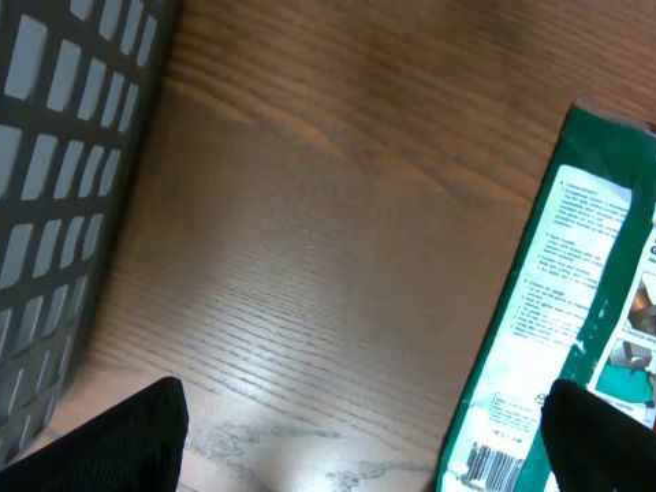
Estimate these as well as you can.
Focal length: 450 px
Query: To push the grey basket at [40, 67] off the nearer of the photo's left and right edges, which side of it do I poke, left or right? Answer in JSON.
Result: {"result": "right"}
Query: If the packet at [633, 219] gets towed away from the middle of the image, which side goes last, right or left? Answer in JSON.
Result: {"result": "left"}
